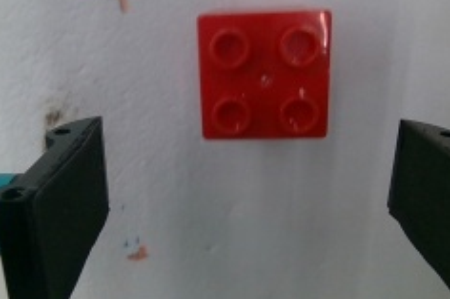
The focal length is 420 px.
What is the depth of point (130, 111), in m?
0.148
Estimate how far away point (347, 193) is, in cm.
15.0
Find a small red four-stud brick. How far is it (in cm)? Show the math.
Pixel: (264, 73)
Endpoints: (201, 74), (328, 74)
Size in pixels = 328 - 201 = 127 px
Real size: about 3.0 cm
Distance from the camera = focal length * real size / size in pixels = 420 * 3.0 / 127 = 9.9 cm
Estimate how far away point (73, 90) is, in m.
0.148
